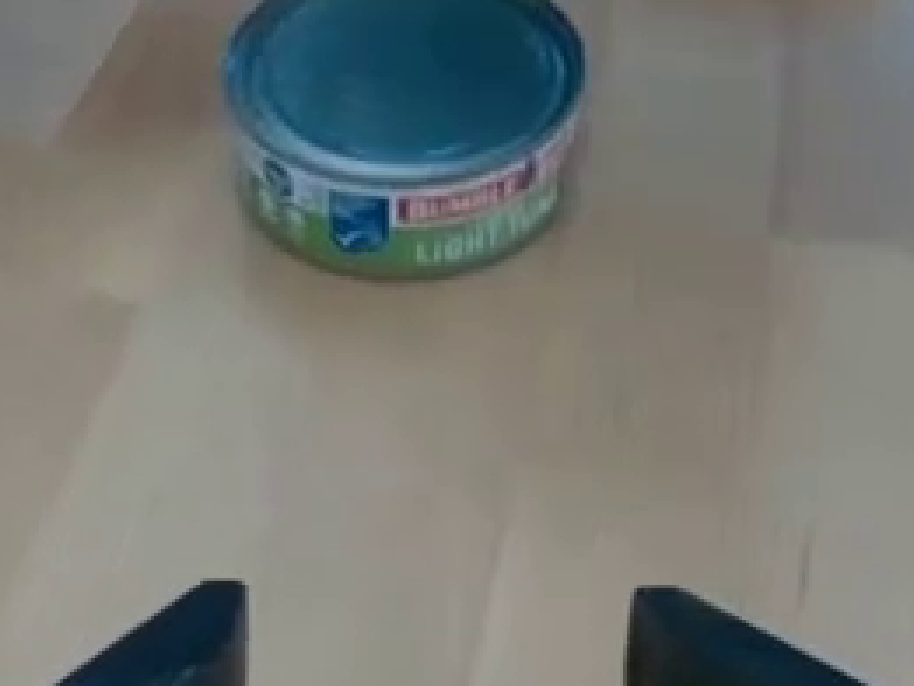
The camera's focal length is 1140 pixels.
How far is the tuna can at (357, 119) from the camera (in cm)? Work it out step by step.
True size ≈ 7.6 cm
Edges: (236, 119), (576, 119)
Apparent size = 576 - 236 = 340 px
Distance from the camera = focal length * true size / apparent size = 1140 * 7.6 / 340 = 25.5 cm
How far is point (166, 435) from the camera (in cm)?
23.7
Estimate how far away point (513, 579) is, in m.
0.213
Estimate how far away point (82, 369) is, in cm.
24.9
